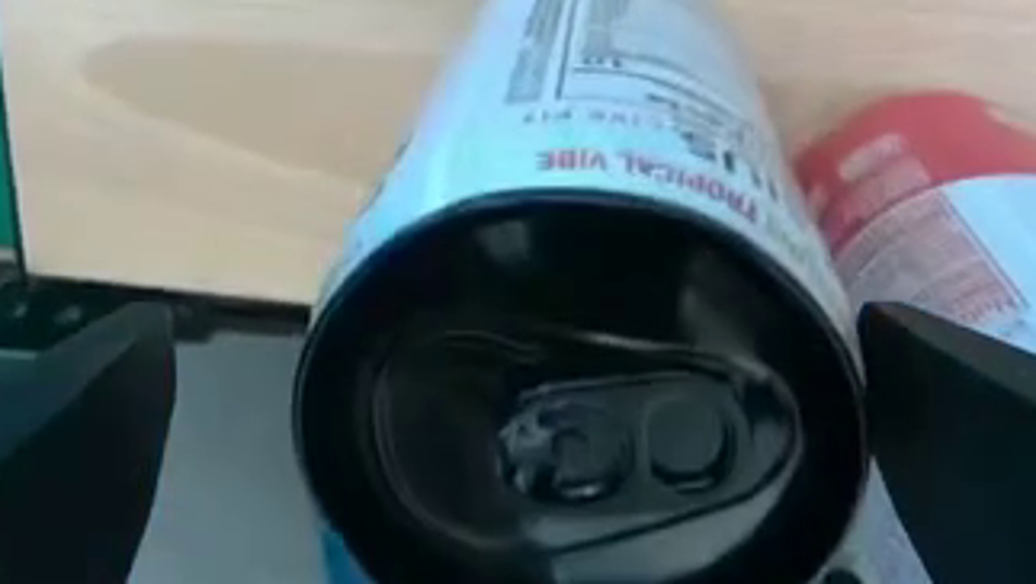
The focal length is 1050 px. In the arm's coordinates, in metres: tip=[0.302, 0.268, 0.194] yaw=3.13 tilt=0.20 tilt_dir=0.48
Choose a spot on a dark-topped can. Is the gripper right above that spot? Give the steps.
Dark-topped can: at (591, 380)
Spot straight below the gripper: (546, 367)
Error right in the picture ≈ 0.005 m
Error up in the picture ≈ 0.005 m
Picture right, in the arm's axes = (cos(yaw), sin(yaw)) = (cos(3.13), sin(3.13)) = (-1.000, 0.012)
Picture up, in the arm's axes = (-sin(yaw), cos(yaw)) = (-0.012, -1.000)
Move = error right × picture right + error up × picture up = 0.005 × (-1.000, 0.012) + 0.005 × (-0.012, -1.000) = (-0.005, -0.005) m
Target = tip + move = (0.302, 0.268) + (-0.005, -0.005) = (0.297, 0.263) m
Distance to move = √((-0.005)² + (-0.005)²) = 0.007 m
Lined up (within 0.02 m)? 0.007 < 0.02, so yes
